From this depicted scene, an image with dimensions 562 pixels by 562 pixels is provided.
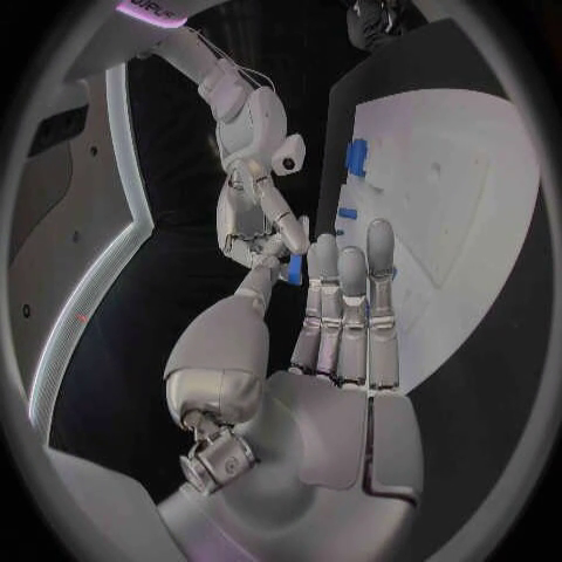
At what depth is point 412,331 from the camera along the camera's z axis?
0.15 meters

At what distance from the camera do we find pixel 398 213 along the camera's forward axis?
0.18 meters

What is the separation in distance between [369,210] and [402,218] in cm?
9.4

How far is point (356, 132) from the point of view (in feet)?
0.89

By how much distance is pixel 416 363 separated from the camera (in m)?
0.14

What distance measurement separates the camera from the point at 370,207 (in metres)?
0.25

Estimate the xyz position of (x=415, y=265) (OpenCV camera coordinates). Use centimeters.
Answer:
(15.7, -1.4, 15.1)

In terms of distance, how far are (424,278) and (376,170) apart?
164mm

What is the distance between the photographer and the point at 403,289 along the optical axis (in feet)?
0.56

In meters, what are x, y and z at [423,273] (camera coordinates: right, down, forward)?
(0.158, -0.006, 0.139)

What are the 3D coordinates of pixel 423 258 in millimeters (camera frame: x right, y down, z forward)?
(155, -20, 135)

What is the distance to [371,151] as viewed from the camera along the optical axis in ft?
0.73

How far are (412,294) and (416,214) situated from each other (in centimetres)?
7.6

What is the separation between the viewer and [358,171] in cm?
25.6

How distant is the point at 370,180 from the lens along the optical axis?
0.23m

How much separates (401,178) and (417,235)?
7.3cm
